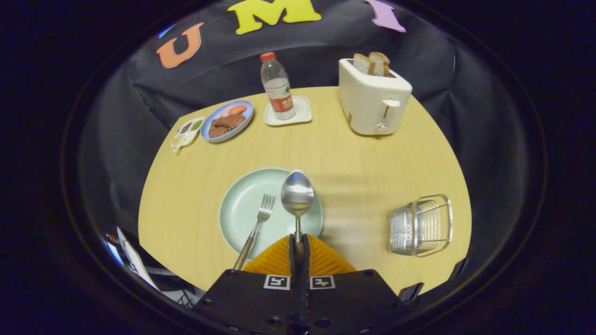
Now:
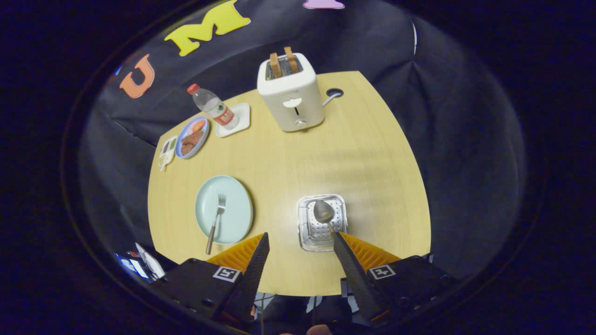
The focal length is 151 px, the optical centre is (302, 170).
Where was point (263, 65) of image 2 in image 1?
[345, 62]
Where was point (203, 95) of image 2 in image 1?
[275, 68]
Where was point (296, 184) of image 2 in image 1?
[373, 193]
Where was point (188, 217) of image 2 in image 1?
[201, 217]
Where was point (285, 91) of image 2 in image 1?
[389, 89]
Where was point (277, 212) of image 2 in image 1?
[349, 224]
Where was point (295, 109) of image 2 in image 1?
[386, 111]
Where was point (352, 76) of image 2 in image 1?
hidden
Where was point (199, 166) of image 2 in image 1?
[233, 154]
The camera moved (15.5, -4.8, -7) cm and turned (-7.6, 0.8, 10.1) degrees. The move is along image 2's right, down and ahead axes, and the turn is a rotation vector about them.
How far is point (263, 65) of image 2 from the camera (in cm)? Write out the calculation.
In image 1: (345, 62)
Lens distortion: too large to triangulate
Depth: about 29.8 cm
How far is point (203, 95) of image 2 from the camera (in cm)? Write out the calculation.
In image 1: (275, 68)
Lens distortion: too large to triangulate
Depth: about 28.1 cm
